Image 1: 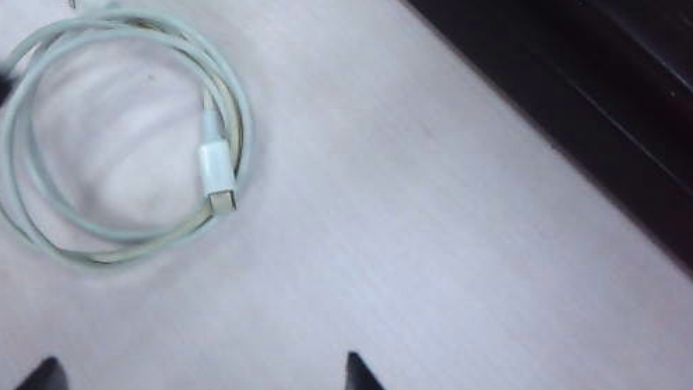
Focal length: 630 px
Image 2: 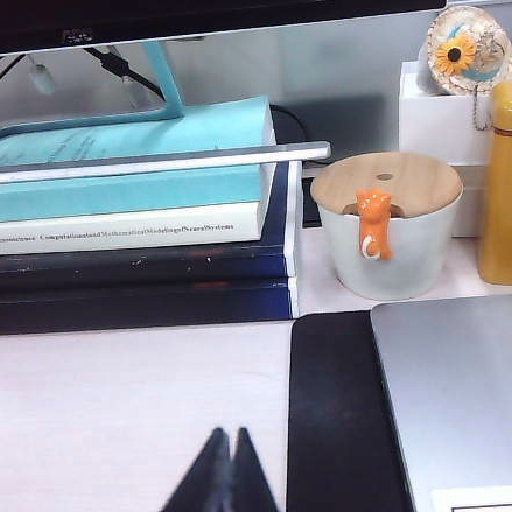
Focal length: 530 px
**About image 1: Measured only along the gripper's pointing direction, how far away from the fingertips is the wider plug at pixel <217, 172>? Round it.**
The forward offset of the wider plug at pixel <217, 172> from the gripper's fingertips along the approach axis is 11cm.

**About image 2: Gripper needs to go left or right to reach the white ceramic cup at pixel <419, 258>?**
The side of the gripper that the white ceramic cup at pixel <419, 258> is on is the right.

